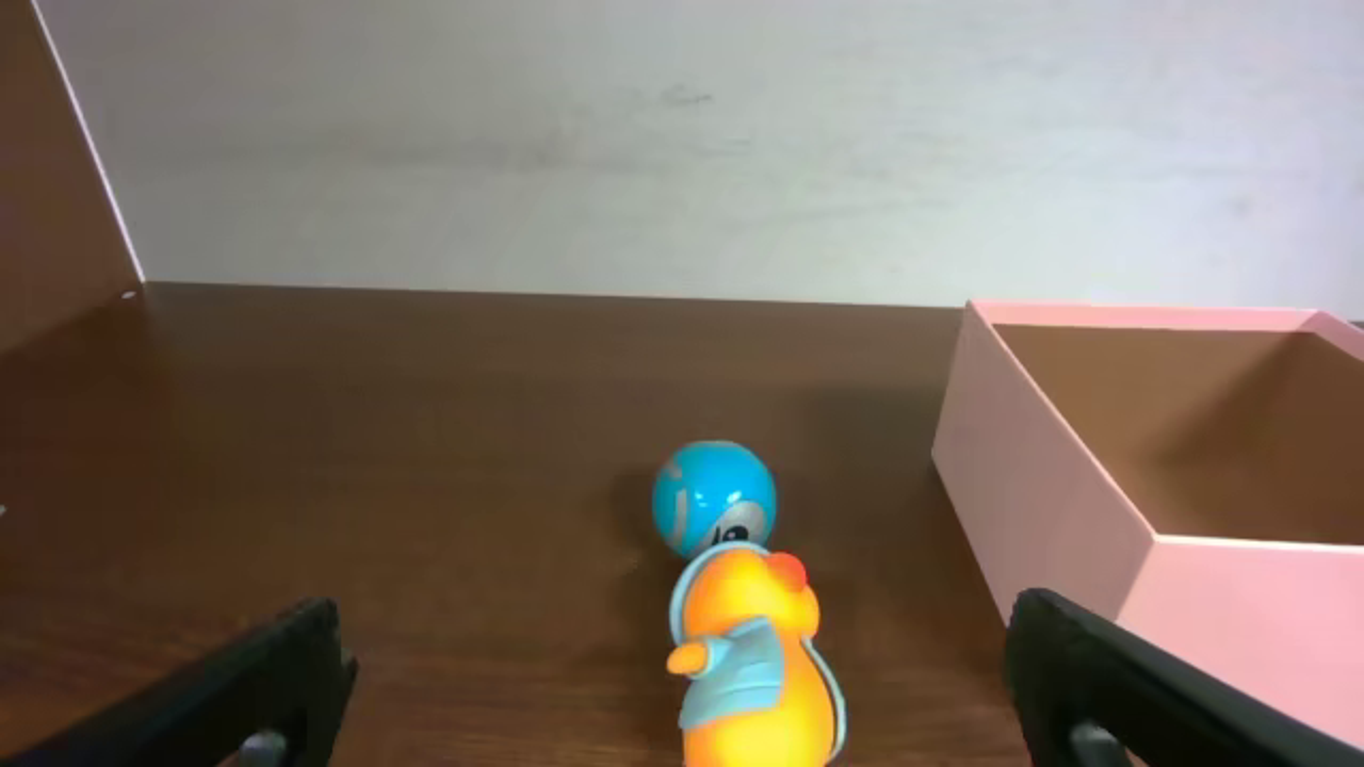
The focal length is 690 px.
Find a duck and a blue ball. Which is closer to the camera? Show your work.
Duck: at (764, 710), depth: about 22.2 cm
Blue ball: at (712, 486), depth: about 31.4 cm
Compare the depths: 22.2 < 31.4
Answer: duck
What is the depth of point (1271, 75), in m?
0.514
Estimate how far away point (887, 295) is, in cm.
62.4
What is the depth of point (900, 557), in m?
0.351
